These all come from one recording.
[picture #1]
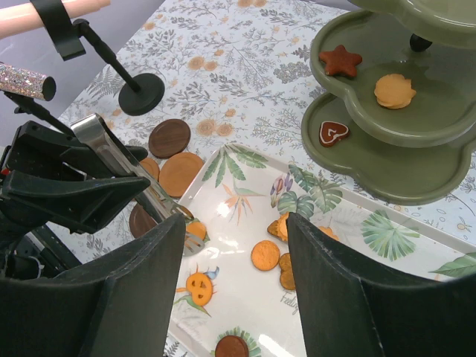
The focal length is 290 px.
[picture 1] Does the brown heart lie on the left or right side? right
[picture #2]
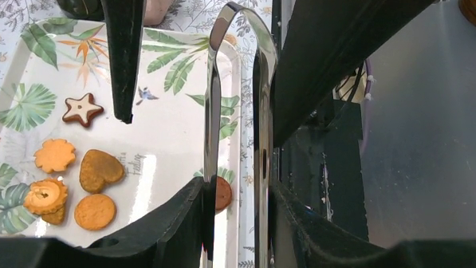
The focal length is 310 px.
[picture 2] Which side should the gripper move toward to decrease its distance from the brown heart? left
